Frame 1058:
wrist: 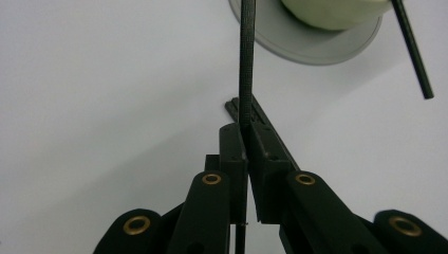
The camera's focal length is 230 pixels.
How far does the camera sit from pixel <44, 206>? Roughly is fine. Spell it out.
Sixteen centimetres

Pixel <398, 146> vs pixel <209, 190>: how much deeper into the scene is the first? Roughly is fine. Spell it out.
Fourteen centimetres

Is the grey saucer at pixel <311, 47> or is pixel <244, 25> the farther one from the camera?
The grey saucer at pixel <311, 47>

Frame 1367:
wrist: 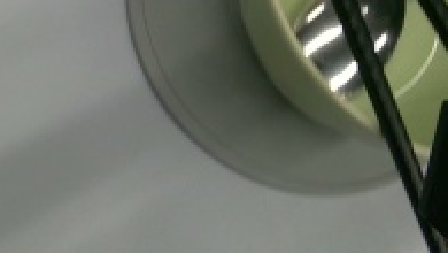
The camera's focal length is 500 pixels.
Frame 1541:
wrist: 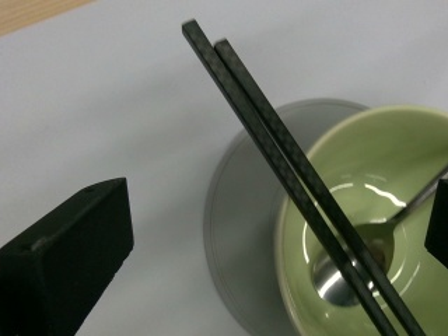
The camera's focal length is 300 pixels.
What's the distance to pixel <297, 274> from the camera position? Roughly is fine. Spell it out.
Sixteen centimetres

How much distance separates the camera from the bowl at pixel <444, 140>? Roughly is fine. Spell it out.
Thirteen centimetres

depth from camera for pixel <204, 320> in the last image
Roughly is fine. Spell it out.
Seventeen centimetres

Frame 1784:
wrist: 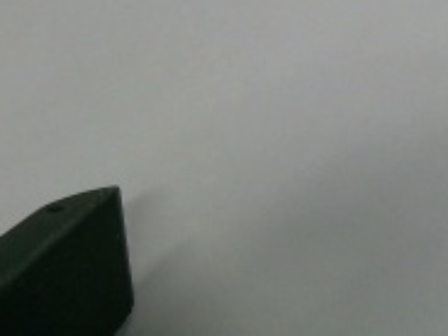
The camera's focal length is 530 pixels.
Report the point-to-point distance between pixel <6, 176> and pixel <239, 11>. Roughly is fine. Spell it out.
Six centimetres

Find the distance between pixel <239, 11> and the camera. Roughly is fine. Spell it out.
Thirteen centimetres

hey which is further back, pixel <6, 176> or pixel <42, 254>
Pixel <6, 176>

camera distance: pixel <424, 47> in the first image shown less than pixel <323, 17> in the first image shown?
Nope

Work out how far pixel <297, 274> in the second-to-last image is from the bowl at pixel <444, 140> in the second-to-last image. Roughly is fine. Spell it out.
Ten centimetres

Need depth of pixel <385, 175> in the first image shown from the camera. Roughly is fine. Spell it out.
Nineteen centimetres

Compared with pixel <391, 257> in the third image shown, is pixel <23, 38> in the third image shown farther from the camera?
Yep

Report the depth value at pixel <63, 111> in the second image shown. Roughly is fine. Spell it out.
Eighteen centimetres

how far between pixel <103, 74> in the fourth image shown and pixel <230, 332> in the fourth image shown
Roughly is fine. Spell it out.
Seven centimetres

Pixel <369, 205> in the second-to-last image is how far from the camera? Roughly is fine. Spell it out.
Seventeen centimetres

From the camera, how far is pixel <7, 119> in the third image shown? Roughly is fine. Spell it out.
Eighteen centimetres

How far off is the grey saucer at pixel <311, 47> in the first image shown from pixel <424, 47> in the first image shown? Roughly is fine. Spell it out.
Thirteen centimetres

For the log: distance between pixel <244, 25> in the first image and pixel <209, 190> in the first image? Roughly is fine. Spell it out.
Seven centimetres

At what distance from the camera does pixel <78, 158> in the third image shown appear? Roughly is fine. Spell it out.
Eighteen centimetres

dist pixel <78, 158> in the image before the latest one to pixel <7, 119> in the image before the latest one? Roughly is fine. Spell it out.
Five centimetres

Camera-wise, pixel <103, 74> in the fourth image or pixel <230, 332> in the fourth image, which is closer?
Pixel <230, 332> in the fourth image

